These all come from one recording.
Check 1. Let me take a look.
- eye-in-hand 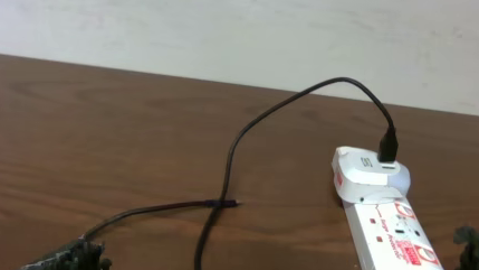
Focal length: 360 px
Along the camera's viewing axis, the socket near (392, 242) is 287 mm out.
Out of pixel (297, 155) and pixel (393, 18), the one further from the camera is pixel (393, 18).
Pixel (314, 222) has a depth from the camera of 341 mm.
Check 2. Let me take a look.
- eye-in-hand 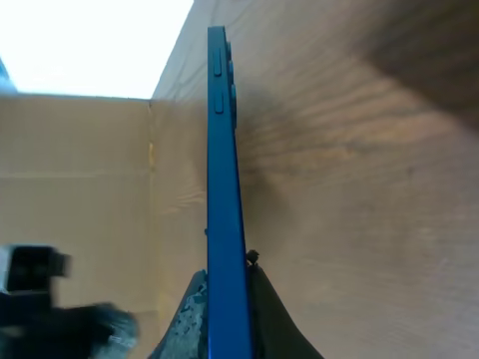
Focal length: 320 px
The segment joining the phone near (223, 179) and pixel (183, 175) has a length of 536 mm.
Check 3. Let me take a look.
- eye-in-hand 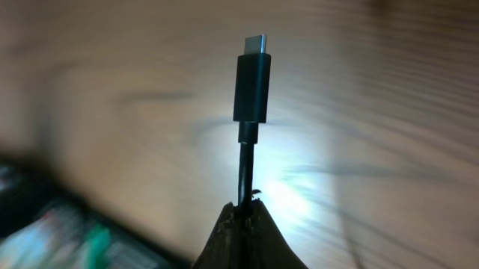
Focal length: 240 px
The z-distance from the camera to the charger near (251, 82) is 87 mm.
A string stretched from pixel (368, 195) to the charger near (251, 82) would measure 151 mm.
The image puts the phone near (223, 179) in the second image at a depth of 87 mm.
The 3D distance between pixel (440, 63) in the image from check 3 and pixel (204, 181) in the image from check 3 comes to 207 mm.
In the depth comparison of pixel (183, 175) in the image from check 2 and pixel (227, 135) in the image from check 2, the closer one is pixel (227, 135) in the image from check 2.
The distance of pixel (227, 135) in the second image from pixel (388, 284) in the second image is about 165 mm.
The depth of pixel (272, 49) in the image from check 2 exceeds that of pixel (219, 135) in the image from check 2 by 224 mm.
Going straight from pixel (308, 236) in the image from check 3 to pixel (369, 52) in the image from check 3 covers 158 mm.
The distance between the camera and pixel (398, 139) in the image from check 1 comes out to 493 mm.
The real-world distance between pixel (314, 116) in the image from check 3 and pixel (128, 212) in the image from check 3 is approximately 266 mm.
